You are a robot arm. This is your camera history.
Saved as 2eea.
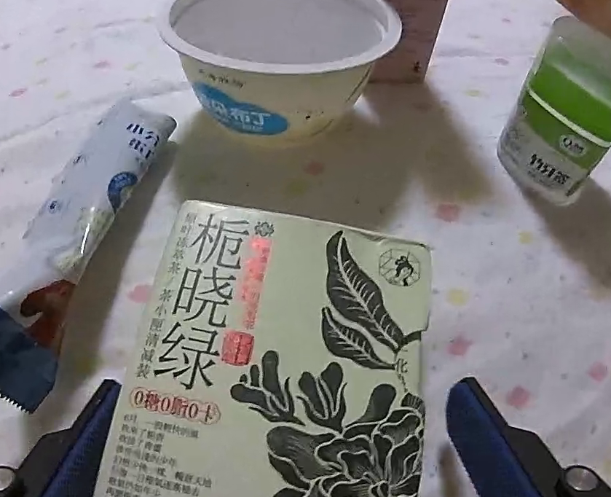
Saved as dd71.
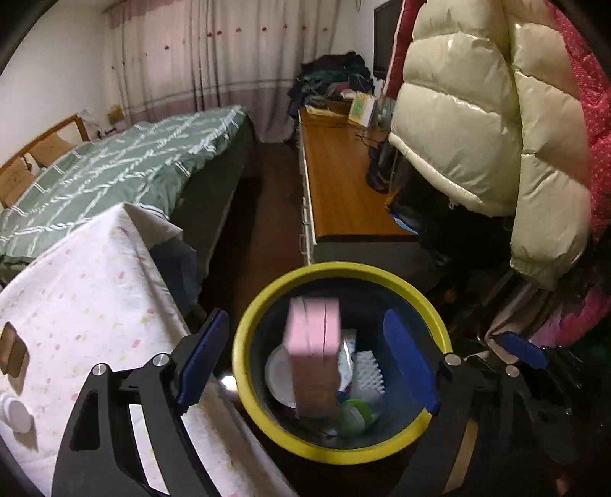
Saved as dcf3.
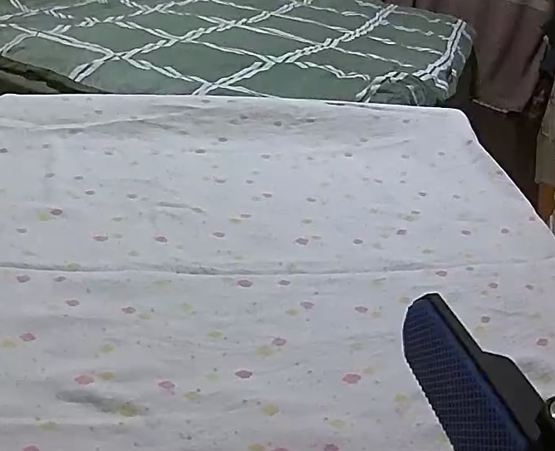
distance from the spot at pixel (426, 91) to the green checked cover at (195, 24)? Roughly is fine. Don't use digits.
Eighty-four centimetres
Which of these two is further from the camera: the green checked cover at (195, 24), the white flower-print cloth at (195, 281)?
The green checked cover
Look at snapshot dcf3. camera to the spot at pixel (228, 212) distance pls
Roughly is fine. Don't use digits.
Forty-seven centimetres
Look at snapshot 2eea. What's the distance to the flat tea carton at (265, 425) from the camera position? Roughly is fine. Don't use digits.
Nine centimetres
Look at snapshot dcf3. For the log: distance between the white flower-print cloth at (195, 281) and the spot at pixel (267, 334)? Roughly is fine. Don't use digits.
Seven centimetres
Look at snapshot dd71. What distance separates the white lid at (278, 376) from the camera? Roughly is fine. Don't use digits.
Twenty-seven centimetres
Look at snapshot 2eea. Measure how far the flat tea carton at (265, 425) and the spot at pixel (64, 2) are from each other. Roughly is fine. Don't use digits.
Thirty-three centimetres
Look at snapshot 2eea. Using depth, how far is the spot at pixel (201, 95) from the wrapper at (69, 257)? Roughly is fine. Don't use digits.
Nine centimetres
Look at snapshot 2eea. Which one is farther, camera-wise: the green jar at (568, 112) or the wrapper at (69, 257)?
The green jar
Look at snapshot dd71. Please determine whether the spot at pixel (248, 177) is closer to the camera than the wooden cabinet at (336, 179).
No
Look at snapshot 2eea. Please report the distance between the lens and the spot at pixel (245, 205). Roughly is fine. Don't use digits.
Seventeen centimetres
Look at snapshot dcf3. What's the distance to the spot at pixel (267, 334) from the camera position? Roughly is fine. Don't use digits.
Thirty-six centimetres
